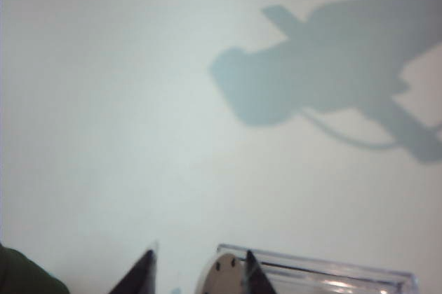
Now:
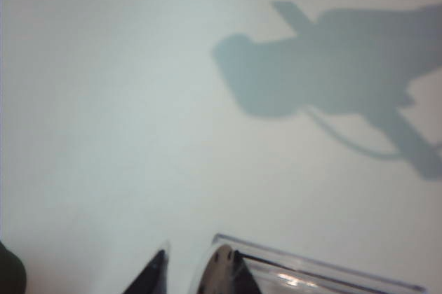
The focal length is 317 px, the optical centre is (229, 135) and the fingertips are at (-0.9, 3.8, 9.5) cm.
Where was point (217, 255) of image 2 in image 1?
[218, 263]
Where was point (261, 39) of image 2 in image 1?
[255, 48]
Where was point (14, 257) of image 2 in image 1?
[58, 282]
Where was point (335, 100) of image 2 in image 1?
[329, 98]
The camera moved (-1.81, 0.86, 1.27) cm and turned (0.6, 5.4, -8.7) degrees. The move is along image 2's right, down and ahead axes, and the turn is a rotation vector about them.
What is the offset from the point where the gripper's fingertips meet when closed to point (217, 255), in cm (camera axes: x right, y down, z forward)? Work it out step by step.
In image 1: (218, 263)
Lens distortion: small
Without the rotation = (218, 263) rotated by (-0.6, -5.4, 8.7) degrees = (168, 263)
Disparity in x = 168 - 217 = -49 px
Pixels from centre = 168 - 229 = -61 px
Depth = (focal length · move right - pixels from centre · move ahead) / disparity = (317 · (-1.81) - (-61) · 1.27) / (-49) = (-573.77 - (-77.47)) / (-49) = -496.3 / (-49) = 10.1 cm
Right of the camera = (x - centre x) · depth / focal length = (217 - 229) · 10.1 / 317 = -0.4 cm
Down from the camera = (y - centre y) · depth / focal length = (255 - 135) · 10.1 / 317 = 3.8 cm
Offset = (right, down, depth) - fingertips = (-0.4, 3.8, 10.1) - (-0.9, 3.8, 9.5) = (0.5, 0.0, 0.6) cm
Between the fingers? maybe
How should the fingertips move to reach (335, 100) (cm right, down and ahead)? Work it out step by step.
In image 1: (329, 98)
Lens distortion: small
Without the rotation = (329, 98) rotated by (-0.6, -5.4, 8.7) degrees = (301, 115)
Disparity in x = 301 - 335 = -34 px
Pixels from centre = 301 - 229 = 72 px
Depth = (focal length · move right - pixels from centre · move ahead) / disparity = (317 · (-1.81) - 72 · 1.27) / (-34) = (-573.77 - 91.44) / (-34) = -665.21 / (-34) = 19.6 cm
Right of the camera = (x - centre x) · depth / focal length = (335 - 229) · 19.6 / 317 = 6.6 cm
Down from the camera = (y - centre y) · depth / focal length = (100 - 135) · 19.6 / 317 = -2.2 cm
Offset = (right, down, depth) - fingertips = (6.6, -2.2, 19.6) - (-0.9, 3.8, 9.5) = (7.5, -6.0, 10.1) cm
Between the fingers? no
